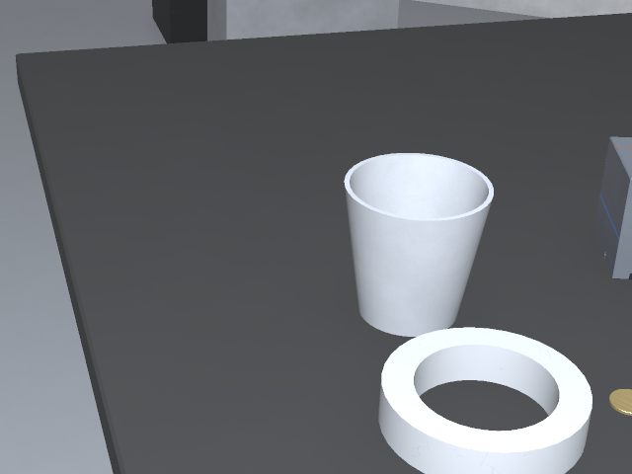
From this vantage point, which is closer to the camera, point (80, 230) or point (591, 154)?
point (80, 230)

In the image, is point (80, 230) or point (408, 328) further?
point (80, 230)

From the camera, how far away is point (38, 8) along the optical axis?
13.151ft

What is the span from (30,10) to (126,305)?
342.2cm

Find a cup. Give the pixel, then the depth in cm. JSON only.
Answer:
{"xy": [414, 252], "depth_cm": 69.5}

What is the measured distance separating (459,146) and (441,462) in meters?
0.397

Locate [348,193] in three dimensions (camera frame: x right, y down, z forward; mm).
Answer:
(18, -25, 707)

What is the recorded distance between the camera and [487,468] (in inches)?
24.05

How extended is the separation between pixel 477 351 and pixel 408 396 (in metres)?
0.065

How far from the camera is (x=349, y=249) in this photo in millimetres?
821

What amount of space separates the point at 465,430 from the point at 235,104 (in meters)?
0.472

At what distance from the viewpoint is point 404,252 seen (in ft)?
2.284

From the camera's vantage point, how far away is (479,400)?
2.238 feet

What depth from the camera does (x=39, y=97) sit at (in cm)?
101.8

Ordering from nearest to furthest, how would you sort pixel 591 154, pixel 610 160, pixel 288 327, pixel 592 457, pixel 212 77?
pixel 592 457, pixel 288 327, pixel 610 160, pixel 591 154, pixel 212 77

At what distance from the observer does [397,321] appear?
728 mm

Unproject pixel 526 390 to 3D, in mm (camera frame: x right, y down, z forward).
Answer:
(116, 84, 687)

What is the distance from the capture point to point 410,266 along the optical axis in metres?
0.701
